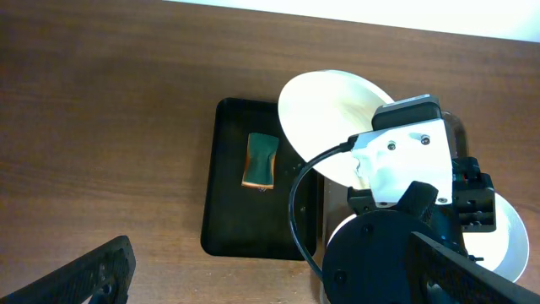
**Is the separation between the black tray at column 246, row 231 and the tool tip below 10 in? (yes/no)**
No

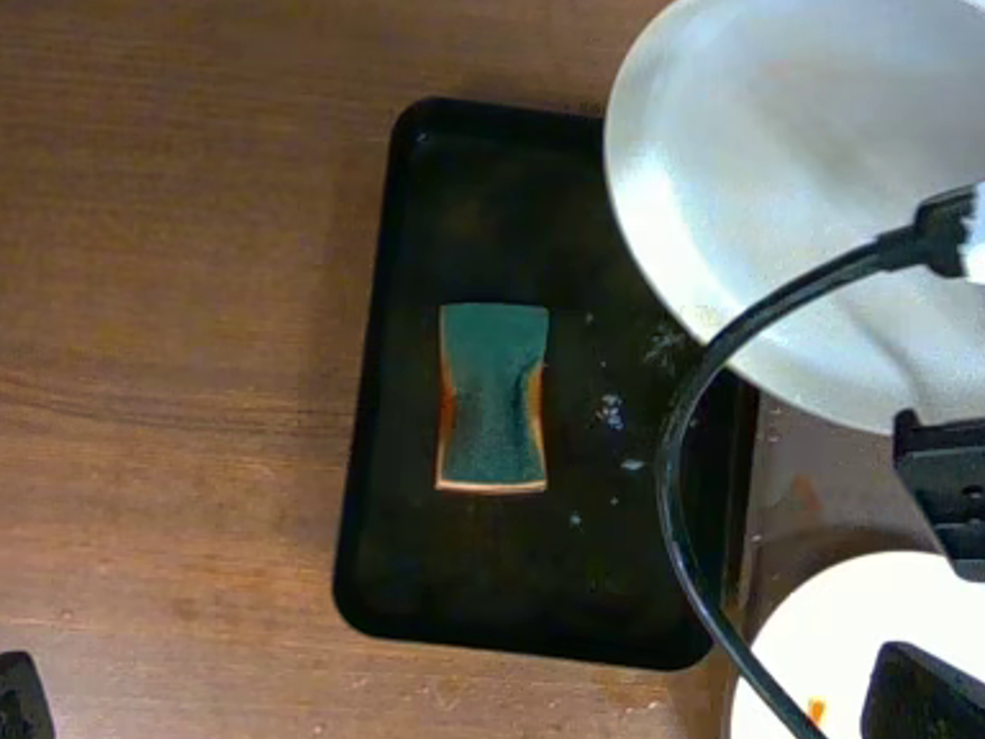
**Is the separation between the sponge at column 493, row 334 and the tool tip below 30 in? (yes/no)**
Yes

